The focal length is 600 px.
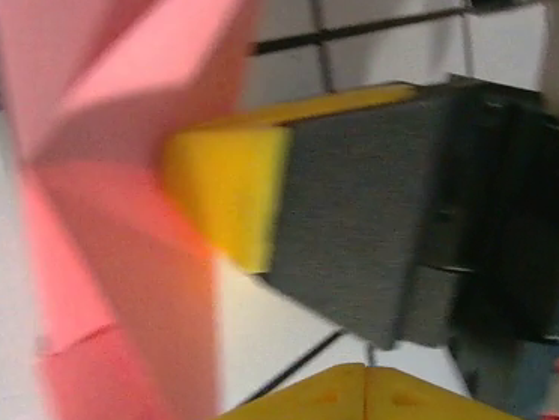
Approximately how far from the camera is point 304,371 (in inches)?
7.82

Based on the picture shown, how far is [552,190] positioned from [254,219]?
0.064m

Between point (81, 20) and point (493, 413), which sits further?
point (81, 20)

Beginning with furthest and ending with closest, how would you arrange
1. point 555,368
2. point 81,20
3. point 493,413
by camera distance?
point 81,20 > point 555,368 > point 493,413

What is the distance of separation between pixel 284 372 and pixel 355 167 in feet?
0.305

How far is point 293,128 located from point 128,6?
0.054m

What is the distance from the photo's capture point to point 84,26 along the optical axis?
0.446ft

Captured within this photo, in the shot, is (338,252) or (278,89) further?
(278,89)

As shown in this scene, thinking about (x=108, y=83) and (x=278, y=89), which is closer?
(x=108, y=83)

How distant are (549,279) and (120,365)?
0.100 meters

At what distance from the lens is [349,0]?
0.198 m

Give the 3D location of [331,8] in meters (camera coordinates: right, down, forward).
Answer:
(0.017, -0.066, 0.192)

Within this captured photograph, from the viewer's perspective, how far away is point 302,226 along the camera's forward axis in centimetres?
12.6

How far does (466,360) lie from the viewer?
132mm

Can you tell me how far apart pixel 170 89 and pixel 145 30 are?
0.015 meters

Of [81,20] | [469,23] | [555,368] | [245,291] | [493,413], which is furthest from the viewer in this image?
[469,23]

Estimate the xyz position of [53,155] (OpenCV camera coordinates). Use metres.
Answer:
(-0.048, -0.012, 0.134)

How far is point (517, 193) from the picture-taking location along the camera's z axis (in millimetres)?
127

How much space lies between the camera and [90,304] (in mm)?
143

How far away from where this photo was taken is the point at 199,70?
14.9 cm

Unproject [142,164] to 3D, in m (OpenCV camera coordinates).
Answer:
(-0.033, -0.011, 0.149)

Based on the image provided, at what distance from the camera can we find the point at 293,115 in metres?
0.136
